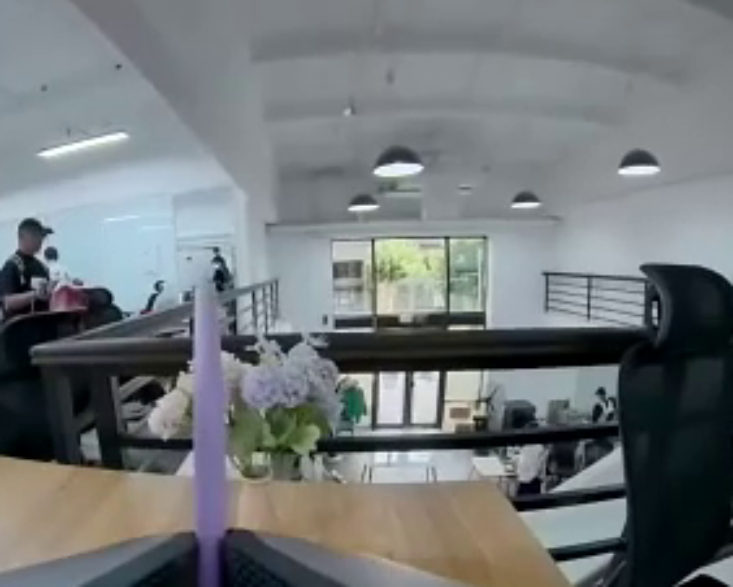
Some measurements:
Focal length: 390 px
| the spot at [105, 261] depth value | 4859 millimeters |
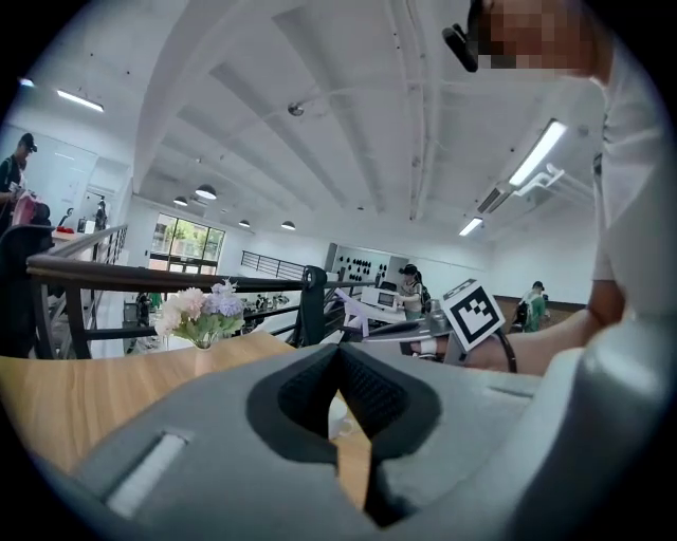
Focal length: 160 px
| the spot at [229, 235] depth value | 6884 millimeters |
